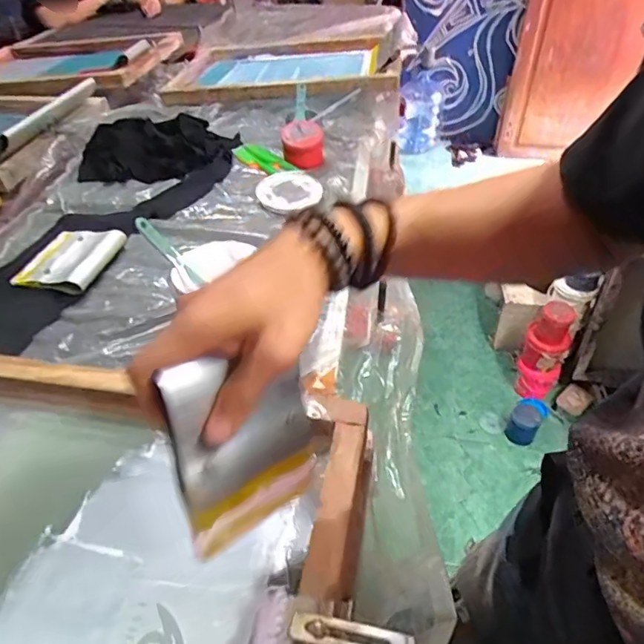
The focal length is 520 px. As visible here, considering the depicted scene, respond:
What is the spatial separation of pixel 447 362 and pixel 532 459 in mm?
482

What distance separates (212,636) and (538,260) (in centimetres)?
38.3

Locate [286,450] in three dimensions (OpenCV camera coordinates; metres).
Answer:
(-0.025, 0.092, 0.368)

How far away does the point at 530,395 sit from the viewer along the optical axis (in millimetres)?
1815

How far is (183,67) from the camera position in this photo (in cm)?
175.3

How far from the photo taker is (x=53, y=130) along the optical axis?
4.096 ft

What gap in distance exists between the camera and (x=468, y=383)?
6.133 ft

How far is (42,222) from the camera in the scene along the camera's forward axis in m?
1.067

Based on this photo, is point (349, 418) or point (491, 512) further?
point (491, 512)

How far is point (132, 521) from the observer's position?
0.473m

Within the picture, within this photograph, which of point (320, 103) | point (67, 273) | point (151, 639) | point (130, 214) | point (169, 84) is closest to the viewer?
point (151, 639)

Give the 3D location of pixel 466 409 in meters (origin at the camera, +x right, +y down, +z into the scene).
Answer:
(0.493, 0.298, 1.769)

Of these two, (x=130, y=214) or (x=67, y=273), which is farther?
(x=130, y=214)

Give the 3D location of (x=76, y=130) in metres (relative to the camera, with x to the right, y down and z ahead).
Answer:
(-0.619, -0.483, 1.308)

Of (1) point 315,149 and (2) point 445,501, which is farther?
(2) point 445,501

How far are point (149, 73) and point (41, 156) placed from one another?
55.1 centimetres

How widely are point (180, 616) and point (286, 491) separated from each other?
14.7 cm

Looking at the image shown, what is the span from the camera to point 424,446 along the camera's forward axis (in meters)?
1.632

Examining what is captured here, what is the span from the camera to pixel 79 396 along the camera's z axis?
0.565m

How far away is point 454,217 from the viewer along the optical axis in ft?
1.168

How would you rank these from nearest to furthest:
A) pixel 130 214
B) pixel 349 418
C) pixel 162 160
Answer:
pixel 349 418 → pixel 130 214 → pixel 162 160

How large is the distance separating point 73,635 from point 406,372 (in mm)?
525

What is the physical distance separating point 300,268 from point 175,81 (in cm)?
156.6
